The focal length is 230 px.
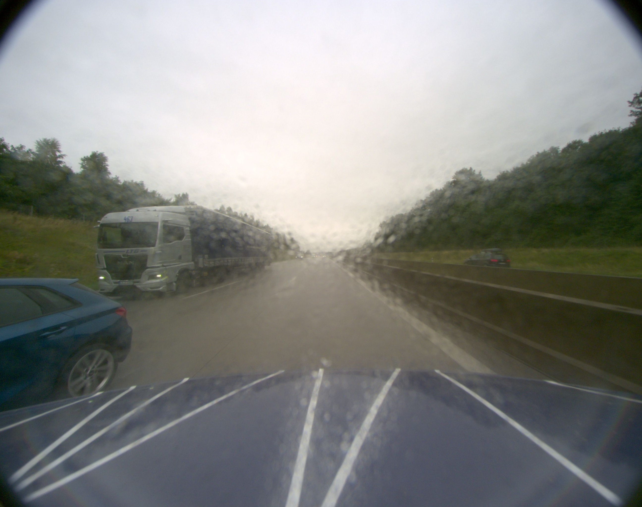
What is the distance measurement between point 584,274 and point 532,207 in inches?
1380

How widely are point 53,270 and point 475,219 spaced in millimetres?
68801

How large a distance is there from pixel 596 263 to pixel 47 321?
35250 mm

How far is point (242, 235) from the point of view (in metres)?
16.5

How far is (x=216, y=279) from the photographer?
12.7 metres

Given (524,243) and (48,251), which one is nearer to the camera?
(48,251)

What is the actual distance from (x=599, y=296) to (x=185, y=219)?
528 inches

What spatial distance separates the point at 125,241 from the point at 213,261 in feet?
12.0

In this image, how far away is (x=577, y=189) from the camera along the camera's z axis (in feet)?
130

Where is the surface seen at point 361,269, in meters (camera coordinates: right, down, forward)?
(2.84, 0.96, 16.56)

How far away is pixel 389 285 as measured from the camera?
361 inches

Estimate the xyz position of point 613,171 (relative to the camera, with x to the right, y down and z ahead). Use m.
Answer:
(44.15, -12.80, 34.14)

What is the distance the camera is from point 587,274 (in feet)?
58.5

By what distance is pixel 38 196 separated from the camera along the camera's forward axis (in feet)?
96.1

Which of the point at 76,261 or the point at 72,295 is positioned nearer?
the point at 72,295

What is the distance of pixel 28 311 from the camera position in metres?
2.91

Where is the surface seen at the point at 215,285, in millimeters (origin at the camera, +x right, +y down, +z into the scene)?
(-6220, 1718, 13178)

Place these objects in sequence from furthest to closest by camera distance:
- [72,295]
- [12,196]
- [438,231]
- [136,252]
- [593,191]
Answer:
[438,231] → [593,191] → [12,196] → [136,252] → [72,295]

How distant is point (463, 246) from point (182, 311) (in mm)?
72261

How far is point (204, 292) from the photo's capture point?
10.5 meters

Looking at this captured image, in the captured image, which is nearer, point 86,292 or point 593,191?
point 86,292

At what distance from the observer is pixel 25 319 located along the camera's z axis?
8.53ft

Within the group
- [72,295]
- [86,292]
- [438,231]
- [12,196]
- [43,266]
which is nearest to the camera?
[72,295]
